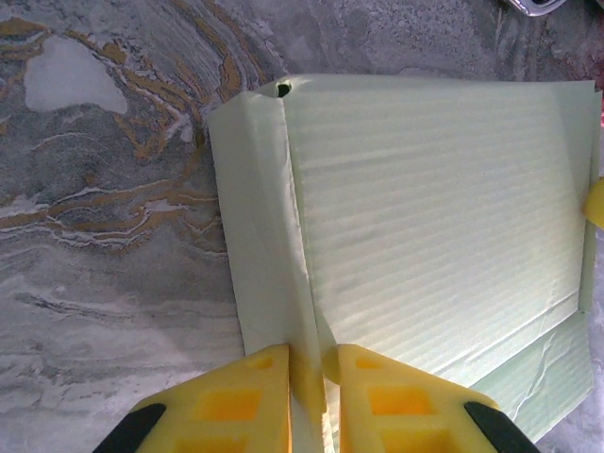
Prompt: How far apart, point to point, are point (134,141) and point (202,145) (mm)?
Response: 19 mm.

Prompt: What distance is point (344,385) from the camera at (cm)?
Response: 7 cm.

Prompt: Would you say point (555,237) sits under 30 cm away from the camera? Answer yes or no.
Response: Yes.

